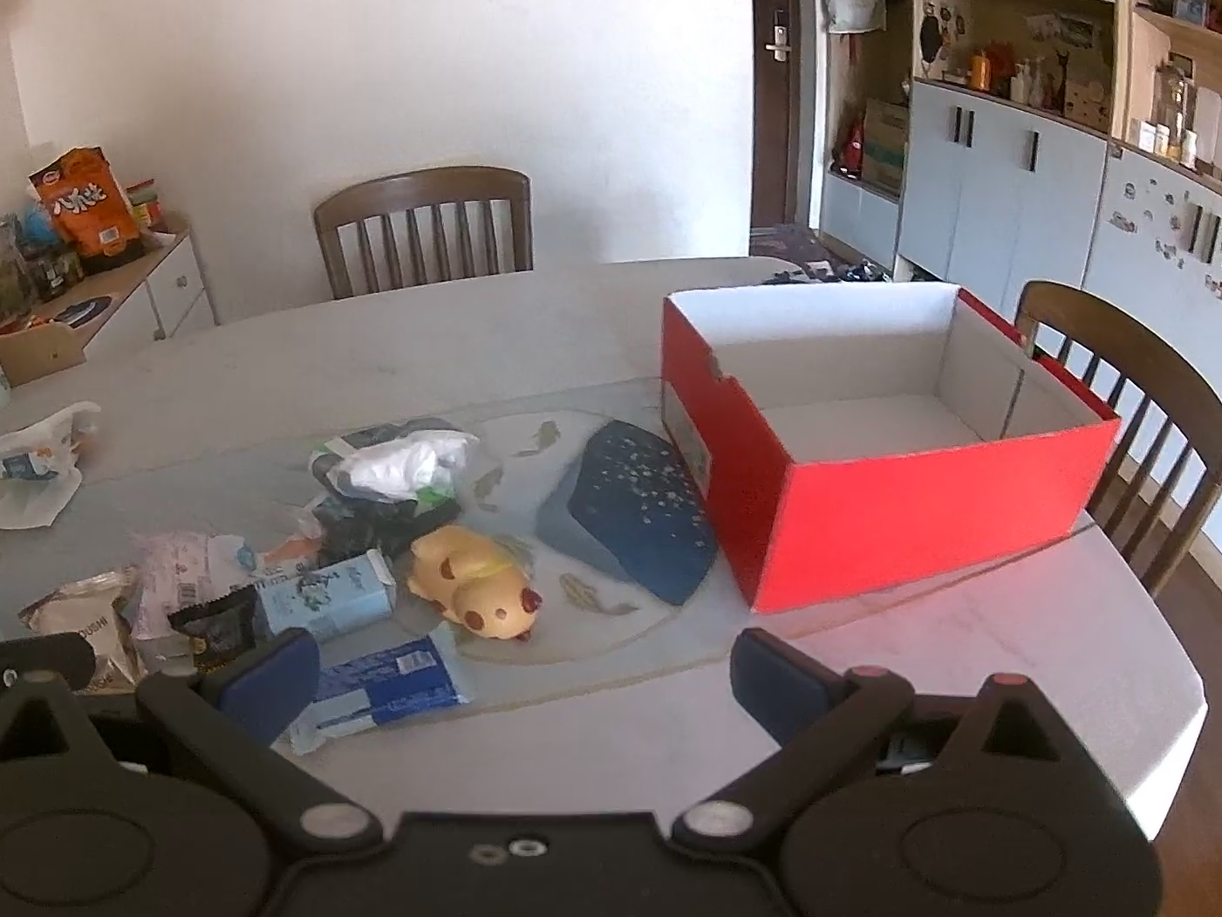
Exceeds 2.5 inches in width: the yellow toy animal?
nope
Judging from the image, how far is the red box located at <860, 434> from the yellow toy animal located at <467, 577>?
~13.4 inches
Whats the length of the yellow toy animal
~3.0 inches
